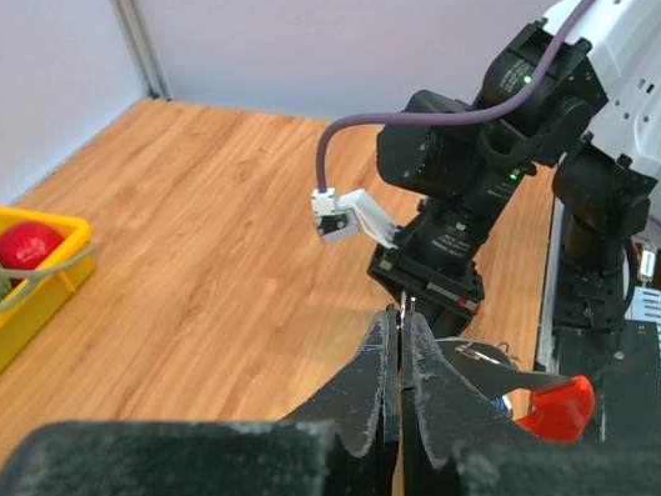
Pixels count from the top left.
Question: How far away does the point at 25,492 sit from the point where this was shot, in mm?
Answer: ~35 mm

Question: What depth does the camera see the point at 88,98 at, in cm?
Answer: ~92.5 cm

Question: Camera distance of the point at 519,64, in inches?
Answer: ~14.5 in

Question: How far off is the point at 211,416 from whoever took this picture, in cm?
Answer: ~50.7 cm

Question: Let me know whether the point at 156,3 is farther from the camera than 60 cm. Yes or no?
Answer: yes

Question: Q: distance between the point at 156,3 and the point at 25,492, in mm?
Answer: ~1030 mm

